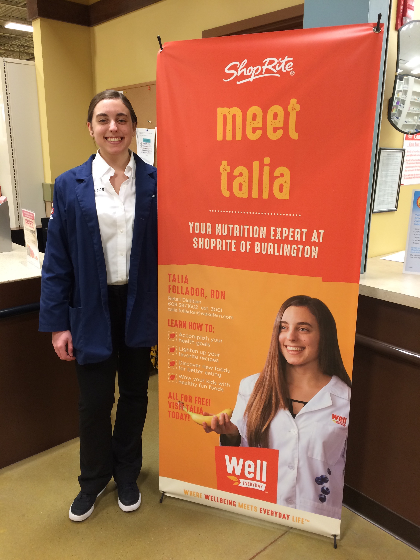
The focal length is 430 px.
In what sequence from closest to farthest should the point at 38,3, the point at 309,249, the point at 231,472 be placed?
1. the point at 309,249
2. the point at 231,472
3. the point at 38,3

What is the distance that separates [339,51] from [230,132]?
1.33 ft

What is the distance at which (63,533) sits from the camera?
5.58ft

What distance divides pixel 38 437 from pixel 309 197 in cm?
177

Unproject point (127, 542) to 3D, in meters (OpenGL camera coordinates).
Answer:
(-0.32, -1.01, -1.66)

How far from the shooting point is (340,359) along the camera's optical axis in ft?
4.89

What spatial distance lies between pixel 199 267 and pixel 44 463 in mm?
1332

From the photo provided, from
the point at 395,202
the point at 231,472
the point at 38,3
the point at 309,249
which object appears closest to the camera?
the point at 309,249

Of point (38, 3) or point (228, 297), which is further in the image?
point (38, 3)

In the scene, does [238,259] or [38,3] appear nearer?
[238,259]

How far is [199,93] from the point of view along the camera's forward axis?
58.1 inches

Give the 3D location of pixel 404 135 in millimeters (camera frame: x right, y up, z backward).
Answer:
(931, 694, -2059)

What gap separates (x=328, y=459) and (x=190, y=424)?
0.54m

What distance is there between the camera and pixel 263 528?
5.67 feet

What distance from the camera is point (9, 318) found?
1.97 meters

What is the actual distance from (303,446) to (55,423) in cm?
132

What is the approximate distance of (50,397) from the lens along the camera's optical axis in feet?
7.14

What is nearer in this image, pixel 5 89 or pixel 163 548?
pixel 163 548

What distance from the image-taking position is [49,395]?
2168 millimetres

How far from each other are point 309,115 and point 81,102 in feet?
11.2

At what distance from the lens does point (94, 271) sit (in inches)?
62.1

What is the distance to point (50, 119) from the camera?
4008 millimetres

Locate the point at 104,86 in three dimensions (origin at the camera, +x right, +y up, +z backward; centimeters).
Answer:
(-98, 180, -399)
